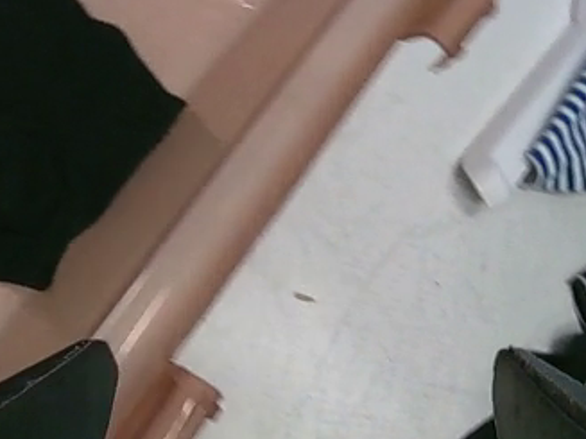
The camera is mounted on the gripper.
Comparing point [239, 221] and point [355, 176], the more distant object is point [355, 176].
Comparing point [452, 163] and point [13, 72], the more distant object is point [452, 163].
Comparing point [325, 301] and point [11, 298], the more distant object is point [325, 301].
